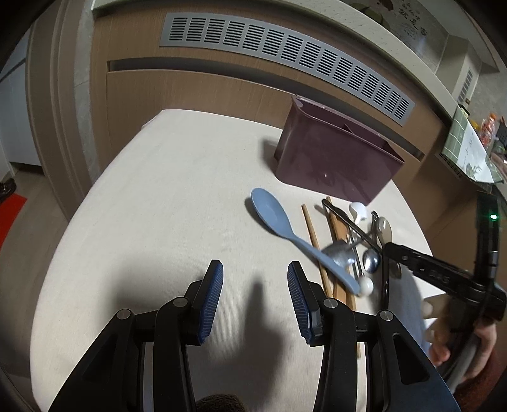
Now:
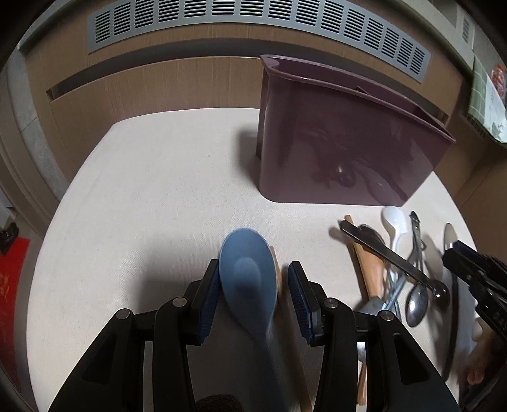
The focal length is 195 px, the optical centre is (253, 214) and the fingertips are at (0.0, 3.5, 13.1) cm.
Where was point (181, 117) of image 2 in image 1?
[221, 120]
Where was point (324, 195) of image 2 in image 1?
[314, 186]
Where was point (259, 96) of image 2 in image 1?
[284, 120]
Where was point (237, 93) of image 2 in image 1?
[263, 113]
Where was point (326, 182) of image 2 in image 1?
[316, 179]
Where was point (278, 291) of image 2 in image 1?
[286, 220]
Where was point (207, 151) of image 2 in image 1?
[242, 146]
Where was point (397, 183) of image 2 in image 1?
[364, 190]
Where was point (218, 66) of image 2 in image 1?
[255, 90]
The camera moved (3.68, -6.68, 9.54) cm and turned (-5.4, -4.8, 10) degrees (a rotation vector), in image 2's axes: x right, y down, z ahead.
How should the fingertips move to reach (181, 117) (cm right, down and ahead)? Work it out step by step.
In image 1: (221, 120)
Lens distortion: too large to triangulate
Depth: about 25.0 cm
Right of the camera: about -10.8 cm
Down from the camera: about -14.4 cm
From the fingertips = (right, down, depth) - fingertips = (-10.8, -14.4, 25.0) - (0.0, 3.5, 13.1) = (-10.8, -17.9, 11.9) cm
Between the fingers? no
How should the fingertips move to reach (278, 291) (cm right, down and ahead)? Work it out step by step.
In image 1: (286, 220)
Lens distortion: small
With the camera's turn undone = (286, 220) rotated by (5.4, 4.8, -10) degrees = (302, 194)
Parallax in y = 194 - 291 = -97 px
Pixels from centre = 194 - 214 = -20 px
Depth = (focal length * move down - pixels from centre * move ahead) / parallax = (195 * (-6.68) - (-20) * 9.54) / (-97) = (-1302.6 - (-190.8)) / (-97) = -1111.8 / (-97) = 11.5 cm
Right of the camera: about 1.5 cm
Down from the camera: about 4.8 cm
From the fingertips = (right, down, depth) - fingertips = (1.5, 4.8, 11.5) - (0.0, 3.5, 13.1) = (1.5, 1.3, -1.6) cm
Between the fingers? yes
